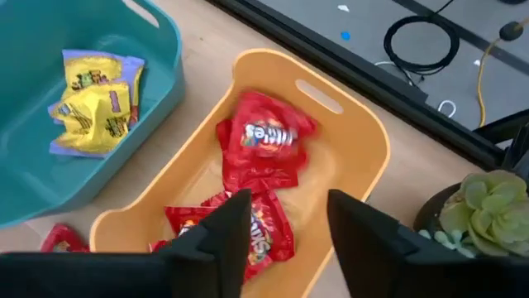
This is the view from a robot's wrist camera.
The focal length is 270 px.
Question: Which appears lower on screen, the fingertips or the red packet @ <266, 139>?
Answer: The fingertips

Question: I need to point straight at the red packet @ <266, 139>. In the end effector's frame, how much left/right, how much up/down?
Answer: Left: 8 millimeters, down: 21 millimeters

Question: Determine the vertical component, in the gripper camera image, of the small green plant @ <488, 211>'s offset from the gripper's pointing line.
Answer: Down: 55 millimeters

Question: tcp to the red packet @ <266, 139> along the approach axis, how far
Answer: 138 millimeters

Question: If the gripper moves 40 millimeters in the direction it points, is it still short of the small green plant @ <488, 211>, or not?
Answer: Yes

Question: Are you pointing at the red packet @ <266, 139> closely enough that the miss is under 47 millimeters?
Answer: Yes

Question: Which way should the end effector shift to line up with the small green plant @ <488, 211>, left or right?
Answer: Right

